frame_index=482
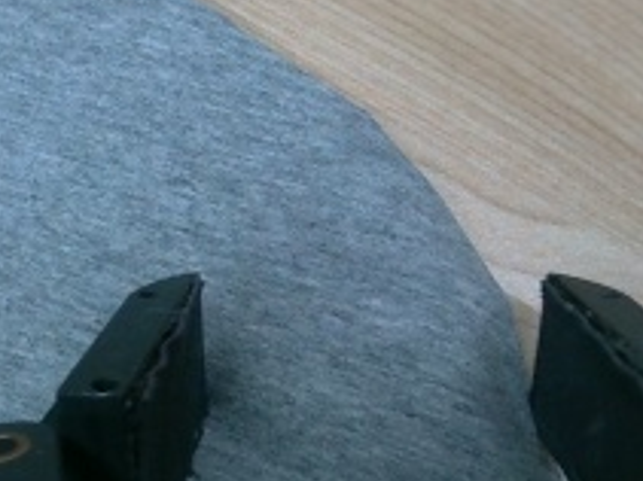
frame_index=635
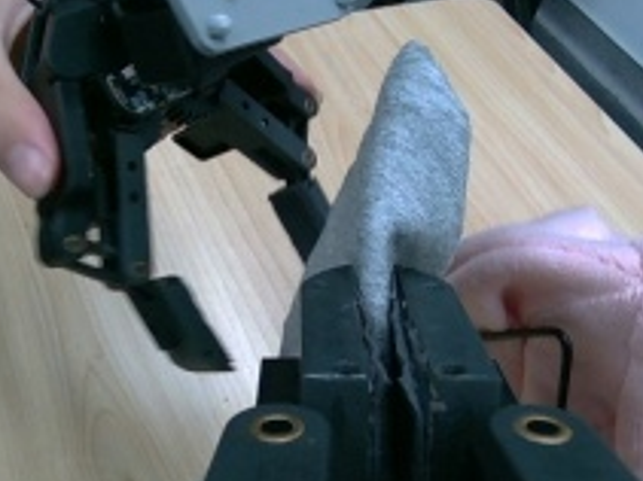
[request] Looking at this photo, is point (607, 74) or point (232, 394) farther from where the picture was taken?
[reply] Point (607, 74)
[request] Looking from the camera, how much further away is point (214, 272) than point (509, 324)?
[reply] 19.6 cm
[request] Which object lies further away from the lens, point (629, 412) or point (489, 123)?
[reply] Point (489, 123)
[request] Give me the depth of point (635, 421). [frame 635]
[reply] 20.7 cm
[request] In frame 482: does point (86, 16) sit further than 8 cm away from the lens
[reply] Yes
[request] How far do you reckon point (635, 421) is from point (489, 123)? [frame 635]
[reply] 38.7 cm
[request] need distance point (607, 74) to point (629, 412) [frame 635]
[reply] 163.5 cm
